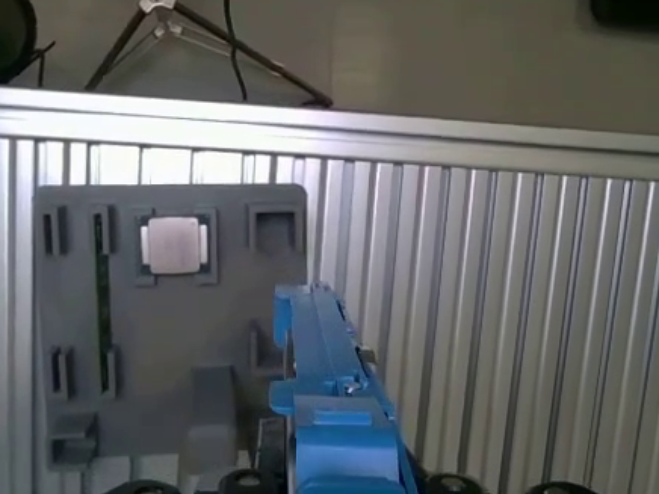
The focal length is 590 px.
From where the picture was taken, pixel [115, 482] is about 46.9 cm away.
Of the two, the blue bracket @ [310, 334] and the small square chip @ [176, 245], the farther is the small square chip.
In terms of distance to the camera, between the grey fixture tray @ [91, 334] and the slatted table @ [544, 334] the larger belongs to the slatted table.
